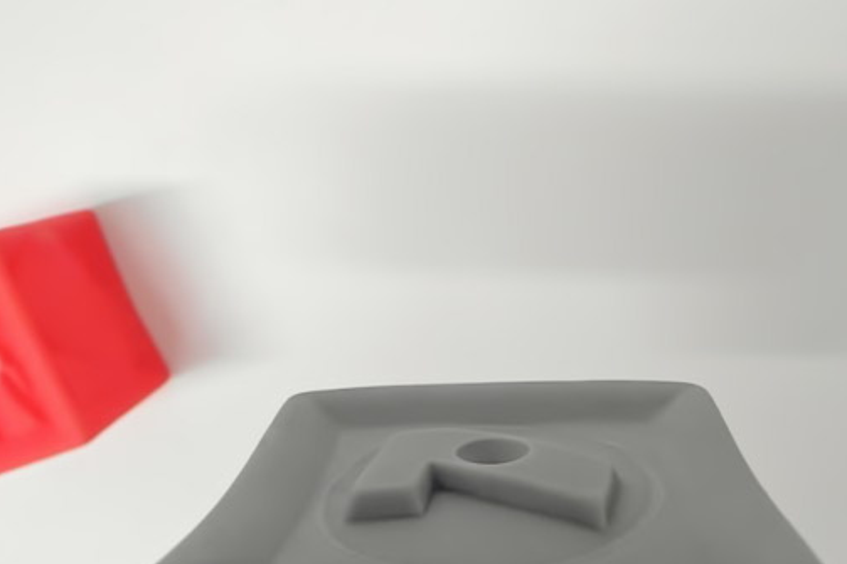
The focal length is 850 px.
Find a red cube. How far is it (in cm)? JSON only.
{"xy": [46, 344], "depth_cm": 20.4}
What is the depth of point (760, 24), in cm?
22.9
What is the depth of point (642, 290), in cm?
24.9
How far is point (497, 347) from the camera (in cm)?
25.4
